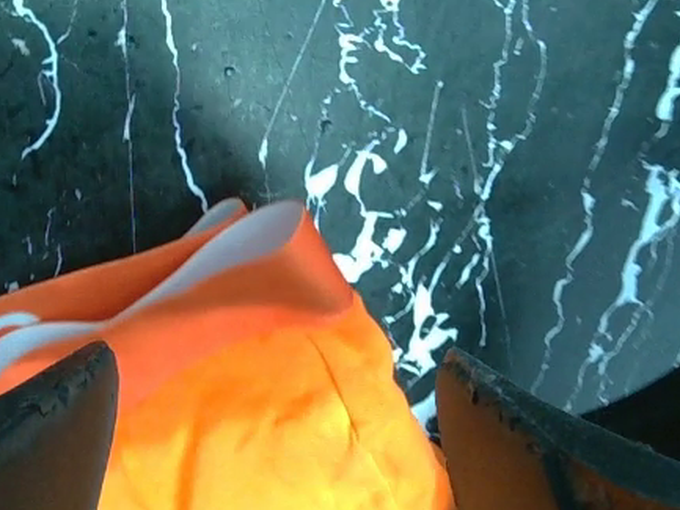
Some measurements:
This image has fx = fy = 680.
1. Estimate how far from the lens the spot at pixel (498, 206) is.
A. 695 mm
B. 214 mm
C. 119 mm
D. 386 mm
B.
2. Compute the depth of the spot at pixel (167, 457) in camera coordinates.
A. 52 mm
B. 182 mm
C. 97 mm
B.
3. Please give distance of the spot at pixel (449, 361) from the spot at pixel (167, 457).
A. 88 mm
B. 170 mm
A.
